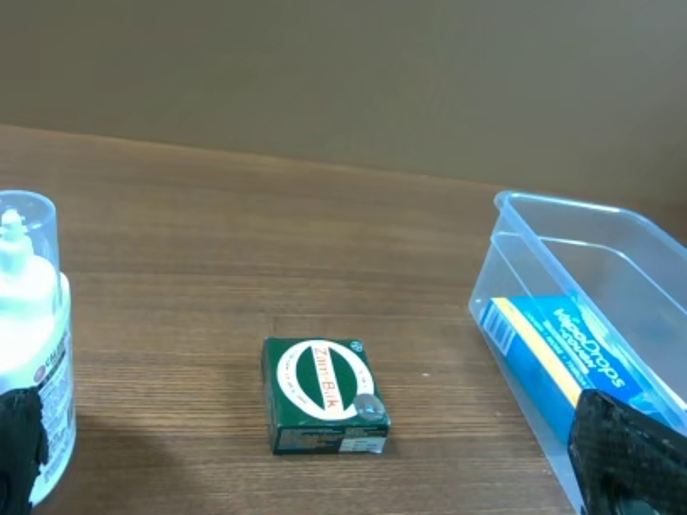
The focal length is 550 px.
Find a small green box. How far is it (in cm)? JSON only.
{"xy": [322, 398], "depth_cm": 29.5}
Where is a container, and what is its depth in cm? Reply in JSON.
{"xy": [576, 249], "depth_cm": 42.6}
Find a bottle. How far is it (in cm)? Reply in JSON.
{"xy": [19, 340], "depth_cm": 19.5}
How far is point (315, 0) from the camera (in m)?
0.549
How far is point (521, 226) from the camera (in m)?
0.373
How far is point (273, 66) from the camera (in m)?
0.578
